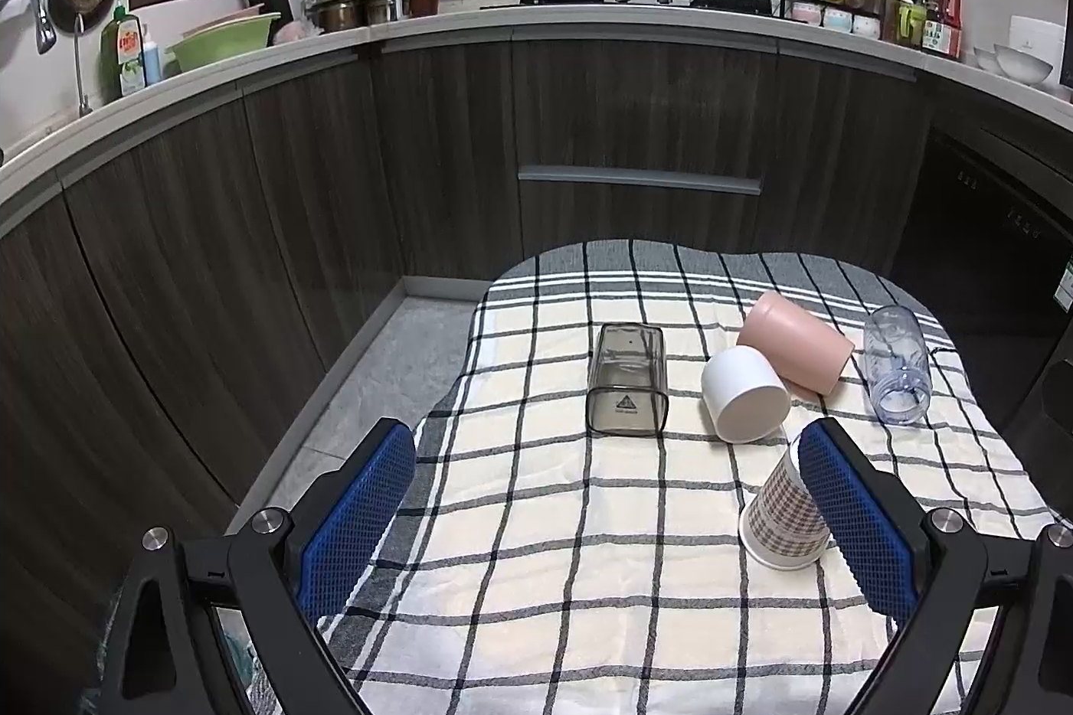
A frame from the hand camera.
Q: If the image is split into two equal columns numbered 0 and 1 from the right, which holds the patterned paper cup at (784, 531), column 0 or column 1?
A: Column 0.
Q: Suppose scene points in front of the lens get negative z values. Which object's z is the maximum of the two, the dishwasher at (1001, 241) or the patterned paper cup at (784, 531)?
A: The patterned paper cup.
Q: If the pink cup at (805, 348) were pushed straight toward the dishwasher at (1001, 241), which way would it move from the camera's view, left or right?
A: Right.
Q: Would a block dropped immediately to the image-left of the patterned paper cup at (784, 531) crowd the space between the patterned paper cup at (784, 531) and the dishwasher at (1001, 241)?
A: No.
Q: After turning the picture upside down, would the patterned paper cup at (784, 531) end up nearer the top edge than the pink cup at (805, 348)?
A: Yes.
